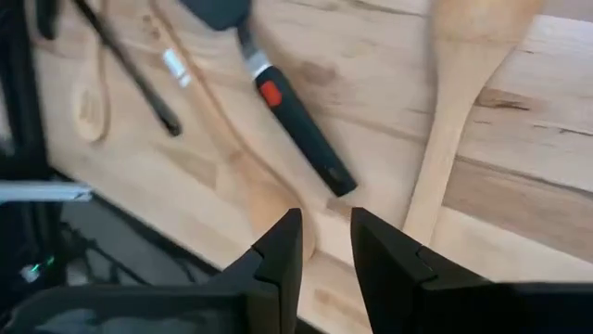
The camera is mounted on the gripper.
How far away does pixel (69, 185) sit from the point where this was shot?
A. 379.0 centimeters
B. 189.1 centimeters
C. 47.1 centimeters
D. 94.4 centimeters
C
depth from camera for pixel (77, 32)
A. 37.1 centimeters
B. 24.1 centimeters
A
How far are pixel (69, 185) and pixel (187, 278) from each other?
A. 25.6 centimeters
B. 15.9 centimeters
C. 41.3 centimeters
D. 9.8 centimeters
A
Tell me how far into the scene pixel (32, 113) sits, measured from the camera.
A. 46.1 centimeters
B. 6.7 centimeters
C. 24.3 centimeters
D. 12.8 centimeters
A
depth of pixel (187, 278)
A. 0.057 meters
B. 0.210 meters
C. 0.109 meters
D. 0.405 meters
D
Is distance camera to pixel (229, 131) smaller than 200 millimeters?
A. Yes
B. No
B
